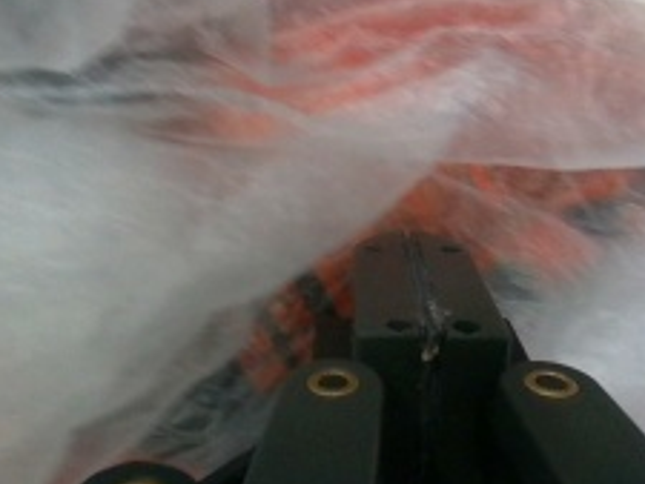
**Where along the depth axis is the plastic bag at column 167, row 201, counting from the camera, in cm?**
16.6

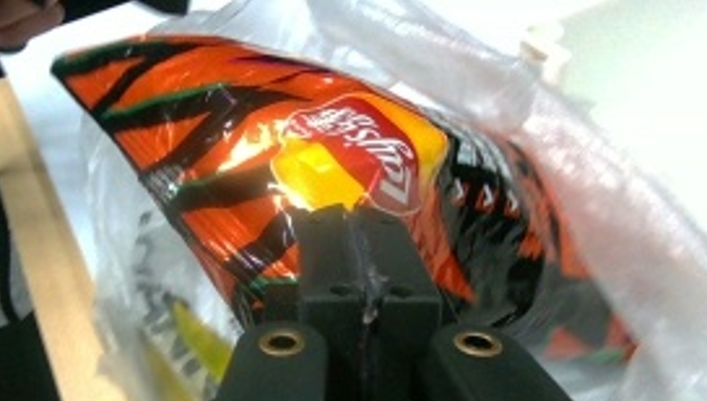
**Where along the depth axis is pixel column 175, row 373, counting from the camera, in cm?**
22.7

